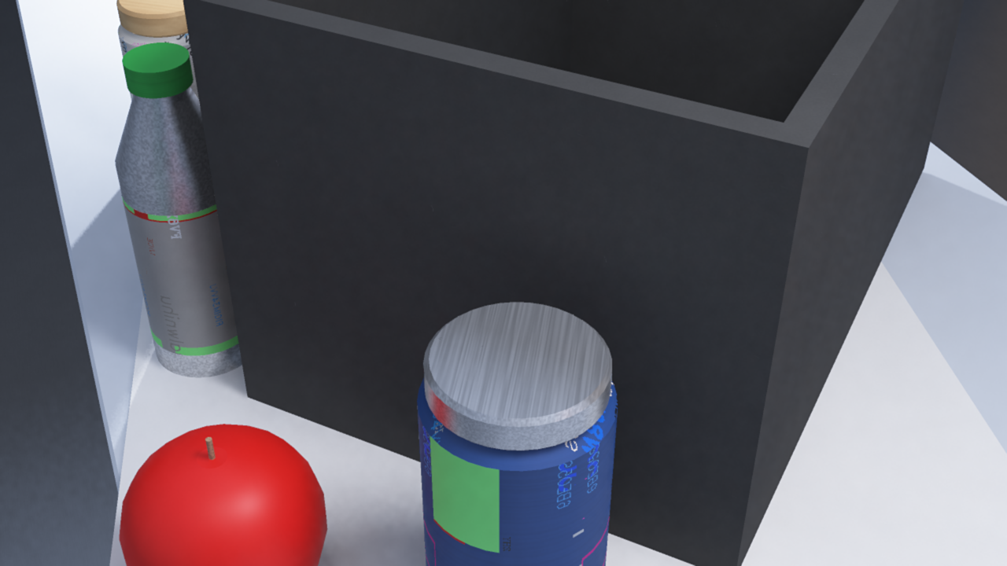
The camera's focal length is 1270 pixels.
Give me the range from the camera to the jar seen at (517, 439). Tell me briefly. The camera is 42.8 cm from the jar seen at (517, 439).
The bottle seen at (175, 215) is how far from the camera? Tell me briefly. 59.8 cm, roughly.
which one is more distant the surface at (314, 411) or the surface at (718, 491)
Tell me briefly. The surface at (314, 411), I'd say.
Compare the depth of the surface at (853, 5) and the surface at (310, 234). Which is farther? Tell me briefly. My answer is the surface at (853, 5).
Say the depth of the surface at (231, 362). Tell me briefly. Its depth is about 66.1 cm.
